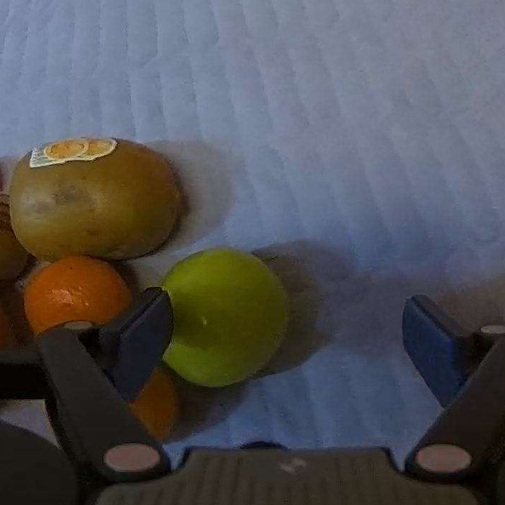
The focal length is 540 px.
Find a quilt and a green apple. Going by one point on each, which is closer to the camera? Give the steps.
Quilt: at (358, 69), depth ≈ 25.4 cm
Green apple: at (228, 315), depth ≈ 16.7 cm
Comparison: 16.7 < 25.4
Closer: green apple
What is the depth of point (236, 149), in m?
0.237
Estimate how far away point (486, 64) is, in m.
0.251
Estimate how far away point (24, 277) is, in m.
0.213
